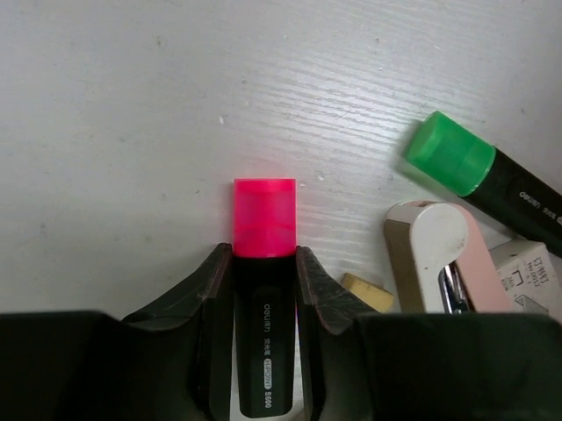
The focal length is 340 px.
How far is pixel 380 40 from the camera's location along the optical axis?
0.158m

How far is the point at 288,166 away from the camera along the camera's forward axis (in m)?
0.157

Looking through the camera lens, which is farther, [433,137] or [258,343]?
[433,137]

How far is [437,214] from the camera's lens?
0.138m

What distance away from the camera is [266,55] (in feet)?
0.505

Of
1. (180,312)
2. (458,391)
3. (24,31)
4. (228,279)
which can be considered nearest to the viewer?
(458,391)

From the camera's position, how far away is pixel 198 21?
151 mm

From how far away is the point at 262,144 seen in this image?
0.510ft

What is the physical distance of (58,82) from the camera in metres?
0.146

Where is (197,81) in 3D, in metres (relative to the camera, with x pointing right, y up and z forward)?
(-0.038, 0.059, 0.151)

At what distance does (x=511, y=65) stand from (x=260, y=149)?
0.425 feet

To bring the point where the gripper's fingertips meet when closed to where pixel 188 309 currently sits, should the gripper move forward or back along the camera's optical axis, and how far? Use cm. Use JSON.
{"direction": "back", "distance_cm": 7.0}

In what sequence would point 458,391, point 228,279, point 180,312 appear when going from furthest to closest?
point 228,279 → point 180,312 → point 458,391

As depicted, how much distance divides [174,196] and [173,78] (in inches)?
2.04

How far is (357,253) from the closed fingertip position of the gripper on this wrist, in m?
0.043

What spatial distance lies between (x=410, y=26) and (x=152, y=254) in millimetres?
159

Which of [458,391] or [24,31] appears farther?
[24,31]

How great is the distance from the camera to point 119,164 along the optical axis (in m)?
0.150

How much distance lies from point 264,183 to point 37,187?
9.9 centimetres

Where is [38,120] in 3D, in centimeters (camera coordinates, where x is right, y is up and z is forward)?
(-10.5, 4.1, 14.6)

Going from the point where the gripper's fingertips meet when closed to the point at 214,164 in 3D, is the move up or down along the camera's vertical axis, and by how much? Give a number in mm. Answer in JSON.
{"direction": "up", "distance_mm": 39}

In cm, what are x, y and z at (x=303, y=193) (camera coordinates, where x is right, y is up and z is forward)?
(0.9, 1.0, 15.8)

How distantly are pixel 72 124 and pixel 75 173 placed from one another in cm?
2.1

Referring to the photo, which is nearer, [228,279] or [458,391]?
[458,391]

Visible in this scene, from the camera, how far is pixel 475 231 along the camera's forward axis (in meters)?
0.145

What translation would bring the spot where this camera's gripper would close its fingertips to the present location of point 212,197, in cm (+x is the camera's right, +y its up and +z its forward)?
(-2.6, 2.4, 0.5)

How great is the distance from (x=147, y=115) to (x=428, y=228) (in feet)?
0.421
